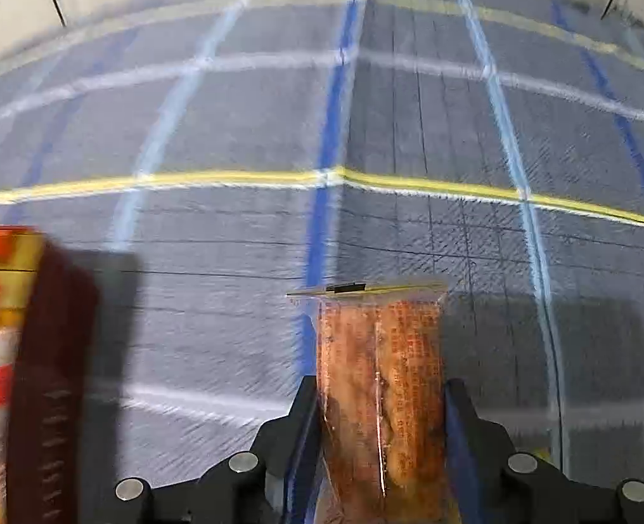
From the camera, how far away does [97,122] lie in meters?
0.229

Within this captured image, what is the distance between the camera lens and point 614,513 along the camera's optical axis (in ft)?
0.165

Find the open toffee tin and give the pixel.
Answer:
[49,366]

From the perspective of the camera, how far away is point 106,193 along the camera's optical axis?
7.74 inches

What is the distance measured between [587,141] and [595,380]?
0.154 m

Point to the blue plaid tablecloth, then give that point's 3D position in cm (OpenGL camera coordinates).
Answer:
(515,125), at (11.2, 8.4, -20.2)

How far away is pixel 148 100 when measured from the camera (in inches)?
9.15

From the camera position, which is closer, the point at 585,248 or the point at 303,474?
the point at 303,474

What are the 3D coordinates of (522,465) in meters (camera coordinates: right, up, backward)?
(0.042, -0.044, -0.068)

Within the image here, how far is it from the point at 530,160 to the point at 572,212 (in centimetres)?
3.8

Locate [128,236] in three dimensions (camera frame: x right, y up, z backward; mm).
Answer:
(-99, 14, -181)

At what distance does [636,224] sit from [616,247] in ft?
0.091

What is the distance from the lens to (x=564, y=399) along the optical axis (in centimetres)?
13.1

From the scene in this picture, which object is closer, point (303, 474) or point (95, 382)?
point (303, 474)

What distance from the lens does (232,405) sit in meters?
0.142

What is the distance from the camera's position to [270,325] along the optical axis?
156 mm

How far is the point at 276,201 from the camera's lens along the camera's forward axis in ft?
0.602

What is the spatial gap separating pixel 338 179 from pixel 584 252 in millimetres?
128

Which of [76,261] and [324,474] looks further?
[76,261]
